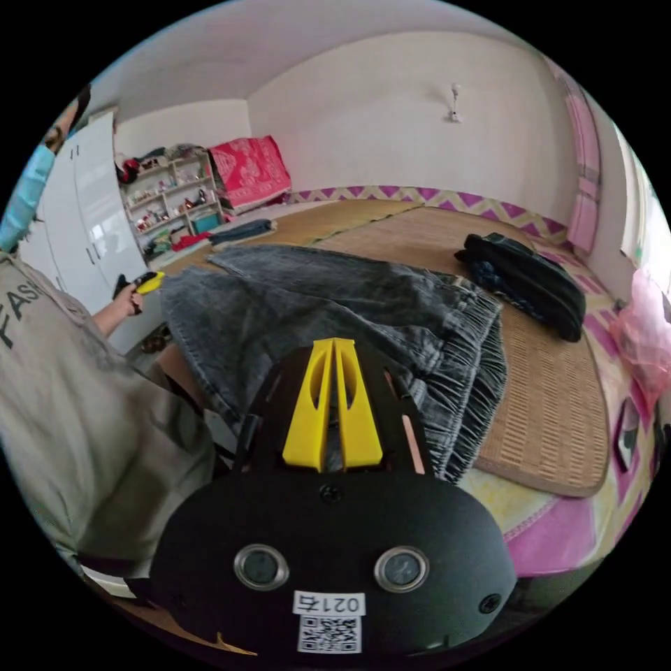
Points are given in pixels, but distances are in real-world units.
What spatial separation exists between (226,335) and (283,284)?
0.214m

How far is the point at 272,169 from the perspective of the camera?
7.530 ft

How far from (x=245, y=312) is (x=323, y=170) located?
2827 mm

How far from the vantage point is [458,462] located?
0.651ft

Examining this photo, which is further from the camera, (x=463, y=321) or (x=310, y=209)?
(x=310, y=209)

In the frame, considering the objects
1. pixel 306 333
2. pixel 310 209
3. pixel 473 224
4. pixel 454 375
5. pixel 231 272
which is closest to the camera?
pixel 454 375

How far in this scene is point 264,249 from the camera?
2.665 ft

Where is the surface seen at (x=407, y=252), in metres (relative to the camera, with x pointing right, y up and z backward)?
(0.247, 0.322, -0.653)

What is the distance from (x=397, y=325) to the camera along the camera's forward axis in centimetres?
35.8

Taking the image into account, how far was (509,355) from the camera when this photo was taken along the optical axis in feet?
0.982

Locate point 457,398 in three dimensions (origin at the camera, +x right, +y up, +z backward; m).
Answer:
(0.160, -0.076, -0.236)

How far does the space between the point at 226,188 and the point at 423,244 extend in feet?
9.661

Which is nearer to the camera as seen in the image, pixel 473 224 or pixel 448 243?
pixel 448 243

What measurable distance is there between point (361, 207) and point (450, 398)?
1831 mm

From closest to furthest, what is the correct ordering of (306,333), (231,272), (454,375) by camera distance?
(454,375), (306,333), (231,272)

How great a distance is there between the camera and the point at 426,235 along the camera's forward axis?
0.822 m

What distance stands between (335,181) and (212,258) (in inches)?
86.64

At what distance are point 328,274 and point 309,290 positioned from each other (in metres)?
0.094

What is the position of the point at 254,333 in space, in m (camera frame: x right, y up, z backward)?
(-0.177, 0.019, -0.390)

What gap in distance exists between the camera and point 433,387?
10.13 inches

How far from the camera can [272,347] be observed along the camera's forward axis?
35.2 centimetres

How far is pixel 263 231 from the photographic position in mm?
1070

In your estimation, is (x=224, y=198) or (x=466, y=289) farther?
(x=224, y=198)
